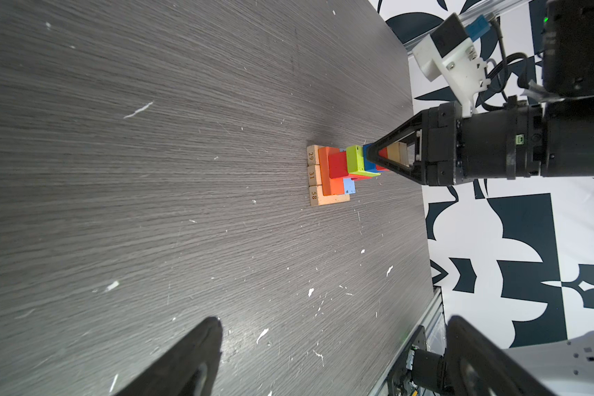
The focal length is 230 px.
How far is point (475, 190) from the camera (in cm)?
67.5
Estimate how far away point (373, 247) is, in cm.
43.1
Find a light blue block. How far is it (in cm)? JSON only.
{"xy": [351, 187], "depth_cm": 33.4}
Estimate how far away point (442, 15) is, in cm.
64.3
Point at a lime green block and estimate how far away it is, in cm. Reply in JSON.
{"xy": [353, 152], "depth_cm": 27.0}
